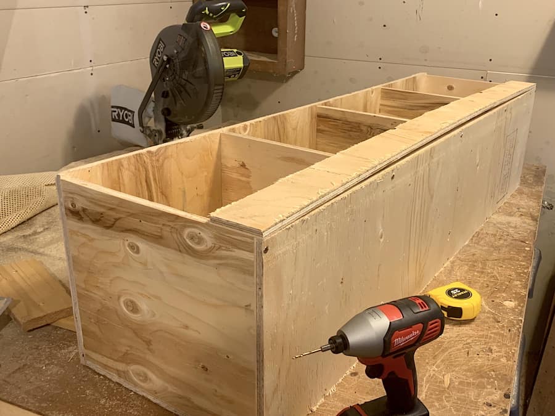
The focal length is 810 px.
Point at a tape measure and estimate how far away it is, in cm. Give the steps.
Location: (457, 301)
Edges: (428, 291), (480, 308)
Span in pixels = sqrt((480 - 428)^2 + (308 - 291)^2) = 55 px
Physical span: about 8.4 cm
Distance = focal length * physical span / span in pixels = 810 * 8.4 / 55 = 123.7 cm
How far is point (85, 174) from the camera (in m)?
1.056
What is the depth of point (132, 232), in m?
0.998
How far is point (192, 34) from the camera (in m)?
1.597
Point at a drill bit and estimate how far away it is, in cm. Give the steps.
Location: (314, 350)
Edges: (292, 357), (331, 346)
Span in pixels = sqrt((331 - 292)^2 + (357 - 346)^2) = 41 px
Physical span: about 4.5 cm
Distance = focal length * physical span / span in pixels = 810 * 4.5 / 41 = 88.9 cm
